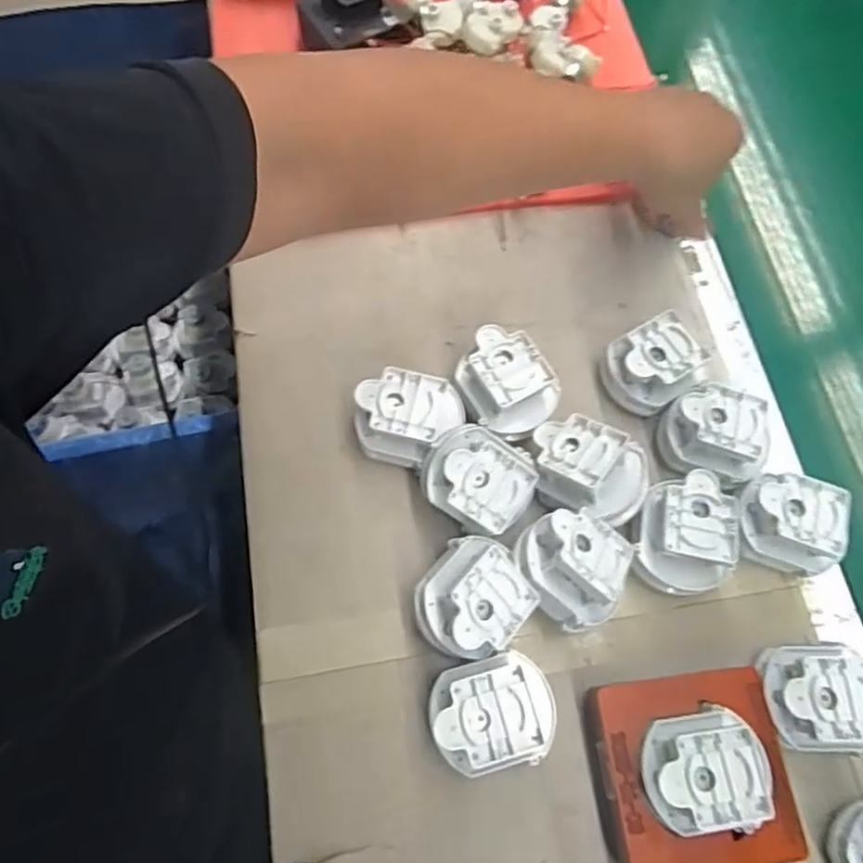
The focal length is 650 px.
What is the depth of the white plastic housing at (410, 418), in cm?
43.5
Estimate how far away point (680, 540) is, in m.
0.392
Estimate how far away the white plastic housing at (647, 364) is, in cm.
46.1
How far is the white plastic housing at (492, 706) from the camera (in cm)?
37.3
